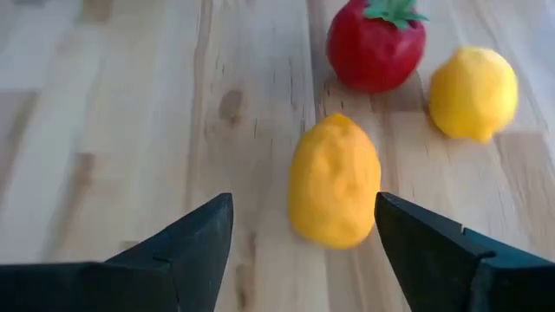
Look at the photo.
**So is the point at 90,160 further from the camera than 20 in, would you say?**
Nope.

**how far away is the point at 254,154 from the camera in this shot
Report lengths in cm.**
20.3 cm.

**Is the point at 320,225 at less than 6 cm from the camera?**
Nope.

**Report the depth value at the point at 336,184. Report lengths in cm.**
14.3 cm.

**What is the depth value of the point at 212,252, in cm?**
8.1 cm.

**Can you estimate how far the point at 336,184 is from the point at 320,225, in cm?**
2.3 cm.

